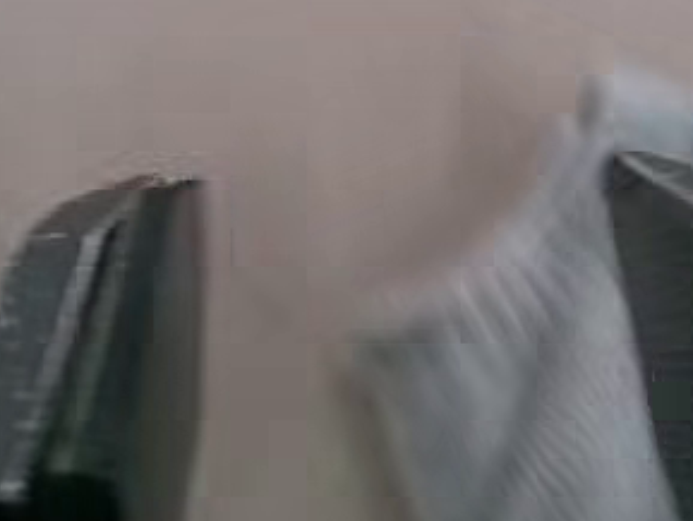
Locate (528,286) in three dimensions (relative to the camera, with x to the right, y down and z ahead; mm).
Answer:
(23, 3, 121)

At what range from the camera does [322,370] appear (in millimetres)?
114

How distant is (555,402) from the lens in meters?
0.11

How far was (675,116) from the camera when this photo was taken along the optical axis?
0.14 metres

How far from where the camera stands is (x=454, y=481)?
0.11 metres

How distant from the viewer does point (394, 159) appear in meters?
0.13

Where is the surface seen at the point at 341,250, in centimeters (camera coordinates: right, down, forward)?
(-0.1, -0.2, 12.3)

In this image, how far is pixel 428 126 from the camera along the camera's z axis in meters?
0.14

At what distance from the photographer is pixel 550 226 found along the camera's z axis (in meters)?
0.13

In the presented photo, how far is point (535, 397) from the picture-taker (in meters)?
0.11

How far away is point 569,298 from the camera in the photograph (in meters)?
0.12

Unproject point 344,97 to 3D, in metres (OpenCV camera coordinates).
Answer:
(0.000, -0.025, 0.140)

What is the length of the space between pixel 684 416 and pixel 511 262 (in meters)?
0.05
